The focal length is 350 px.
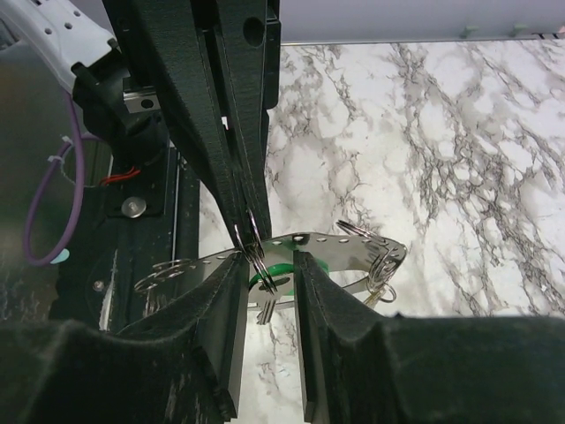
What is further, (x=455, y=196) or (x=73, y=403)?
(x=455, y=196)

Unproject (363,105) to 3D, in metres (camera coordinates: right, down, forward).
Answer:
(0.121, -0.169, 0.537)

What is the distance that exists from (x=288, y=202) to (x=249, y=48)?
1.058 feet

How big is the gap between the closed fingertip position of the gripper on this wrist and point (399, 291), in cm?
28.6

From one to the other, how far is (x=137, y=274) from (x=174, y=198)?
106 millimetres

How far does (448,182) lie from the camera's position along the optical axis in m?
0.470

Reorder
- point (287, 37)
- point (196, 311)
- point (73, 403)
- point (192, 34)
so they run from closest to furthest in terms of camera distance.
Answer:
1. point (73, 403)
2. point (196, 311)
3. point (192, 34)
4. point (287, 37)

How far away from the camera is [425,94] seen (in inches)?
21.87

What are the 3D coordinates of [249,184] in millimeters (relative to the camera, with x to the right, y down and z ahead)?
(-14, -12, 137)

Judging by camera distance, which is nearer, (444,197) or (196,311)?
(196,311)

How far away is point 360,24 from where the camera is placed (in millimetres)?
647

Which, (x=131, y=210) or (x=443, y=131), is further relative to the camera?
(x=443, y=131)

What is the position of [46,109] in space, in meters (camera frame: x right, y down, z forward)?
(-0.354, -0.156, 0.506)

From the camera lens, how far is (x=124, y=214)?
42.1 centimetres

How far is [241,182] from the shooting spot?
137 millimetres

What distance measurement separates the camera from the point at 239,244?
0.145 m

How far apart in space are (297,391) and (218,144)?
0.290 meters

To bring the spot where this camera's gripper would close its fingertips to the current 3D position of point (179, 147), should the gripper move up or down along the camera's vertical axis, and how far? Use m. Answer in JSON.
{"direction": "up", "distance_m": 0.052}

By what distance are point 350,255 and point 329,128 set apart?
372 millimetres

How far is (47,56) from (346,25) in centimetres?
50.8

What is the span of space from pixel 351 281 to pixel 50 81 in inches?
21.43

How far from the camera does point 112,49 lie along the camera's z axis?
13.63 inches

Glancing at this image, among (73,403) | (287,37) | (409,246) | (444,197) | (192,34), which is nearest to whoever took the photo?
(73,403)

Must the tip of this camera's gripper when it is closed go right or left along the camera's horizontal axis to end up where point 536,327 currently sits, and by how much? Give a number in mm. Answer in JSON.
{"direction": "right", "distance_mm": 29}

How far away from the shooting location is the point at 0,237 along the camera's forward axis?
405mm

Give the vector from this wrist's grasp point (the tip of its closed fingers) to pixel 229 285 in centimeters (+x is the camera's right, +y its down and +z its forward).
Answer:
(-1.1, 0.2, -4.6)

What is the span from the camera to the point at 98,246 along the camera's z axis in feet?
1.320
